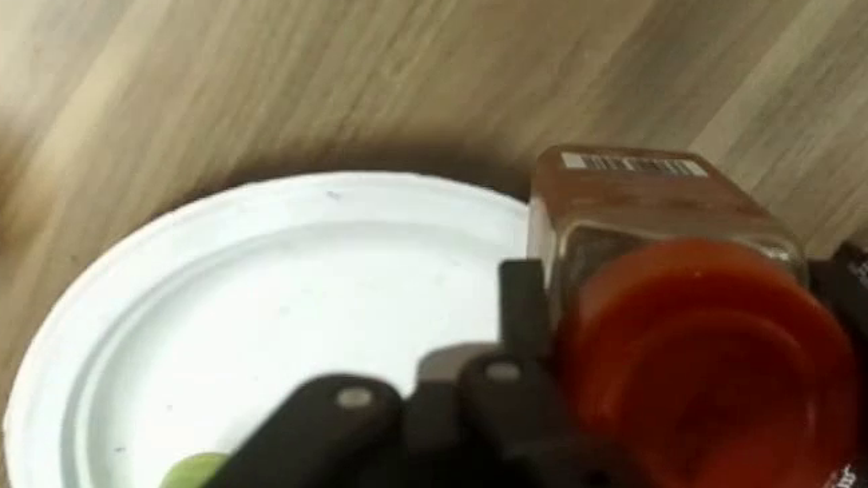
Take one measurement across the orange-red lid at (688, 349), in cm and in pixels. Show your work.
Physical size ~ 4.4 cm
Opposite edges: (604, 268), (827, 484)
Apparent size = sqrt((827 - 604)**2 + (484 - 268)**2) = 310 px
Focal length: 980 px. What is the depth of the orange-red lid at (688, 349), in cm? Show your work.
Depth = focal length * physical size / apparent size = 980 * 4.4 / 310 = 13.9 cm
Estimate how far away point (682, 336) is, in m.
0.136
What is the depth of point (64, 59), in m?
0.277
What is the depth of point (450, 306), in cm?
31.7
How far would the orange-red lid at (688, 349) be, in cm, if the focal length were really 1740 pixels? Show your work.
Depth = focal length * physical size / apparent size = 1740 * 4.4 / 310 = 24.7 cm
